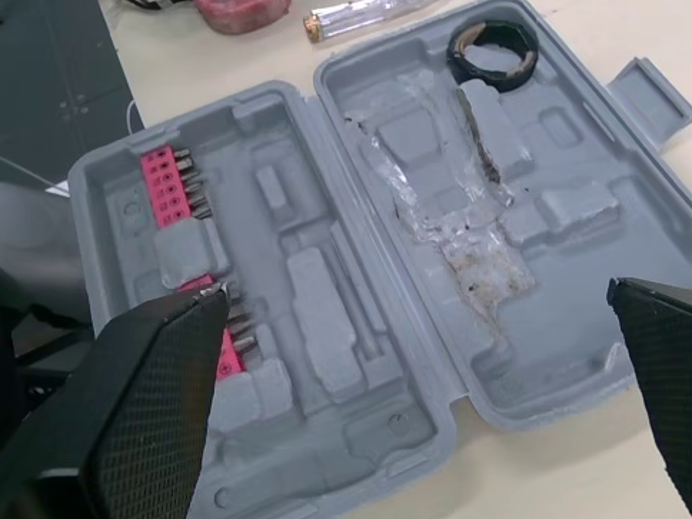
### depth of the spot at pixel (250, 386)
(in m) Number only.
0.219

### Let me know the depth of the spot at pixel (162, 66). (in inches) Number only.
13.3

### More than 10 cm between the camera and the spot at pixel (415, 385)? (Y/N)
Y

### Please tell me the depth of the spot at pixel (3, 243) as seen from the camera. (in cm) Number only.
35.9

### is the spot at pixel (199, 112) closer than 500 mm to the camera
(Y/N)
Y

